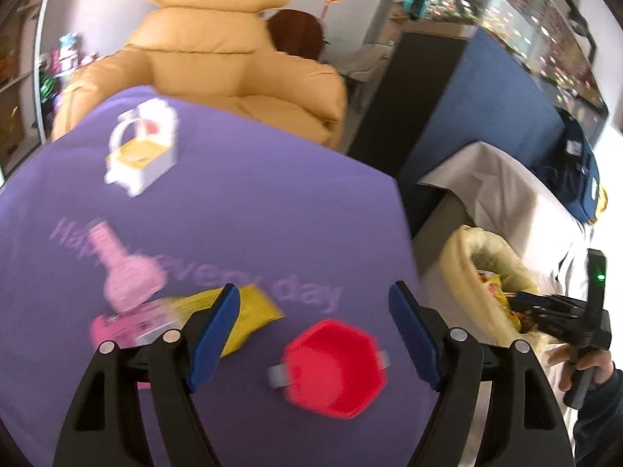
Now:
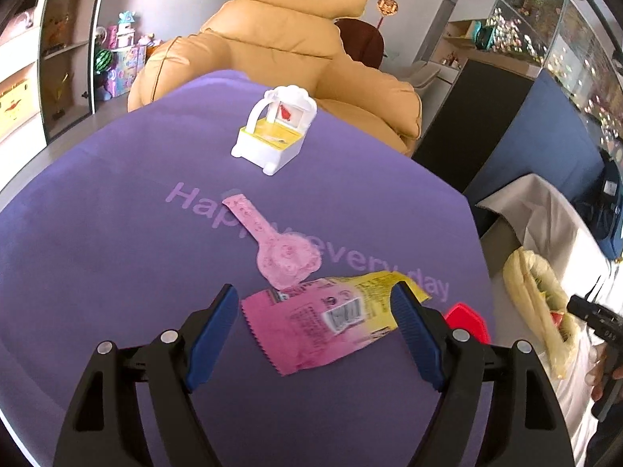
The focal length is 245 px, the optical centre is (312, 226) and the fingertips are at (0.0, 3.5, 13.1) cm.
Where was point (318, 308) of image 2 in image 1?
[132, 333]
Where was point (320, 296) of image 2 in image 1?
[137, 320]
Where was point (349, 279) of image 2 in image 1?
[183, 299]
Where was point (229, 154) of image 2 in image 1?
[103, 181]
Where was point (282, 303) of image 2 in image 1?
[108, 327]
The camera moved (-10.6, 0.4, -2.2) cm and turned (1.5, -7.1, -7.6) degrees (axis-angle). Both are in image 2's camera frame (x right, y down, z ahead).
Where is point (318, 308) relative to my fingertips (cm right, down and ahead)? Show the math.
Match in image 1: (132, 333)
Lens distortion: too large to triangulate
Depth: about 14.4 cm
Right of the camera: about 0.3 cm
Down from the camera: about 5.0 cm
From the fingertips = (right, down, depth) - fingertips = (0.3, 5.0, 14.4) - (0.0, 3.5, 13.1) = (0.3, 1.5, 1.3) cm
Is that point where the fingertips would close? no
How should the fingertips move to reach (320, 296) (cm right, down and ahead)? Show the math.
Match in image 1: (137, 320)
Lens distortion: too large to triangulate
Depth: about 15.0 cm
Right of the camera = (x - centre x) * depth / focal length = (320 - 312) * 15.0 / 245 = 0.5 cm
Down from the camera = (y - centre y) * depth / focal length = (296 - 226) * 15.0 / 245 = 4.3 cm
From the fingertips = (right, down, depth) - fingertips = (0.5, 4.3, 15.0) - (0.0, 3.5, 13.1) = (0.5, 0.8, 1.9) cm
Is that point where the fingertips would close? no
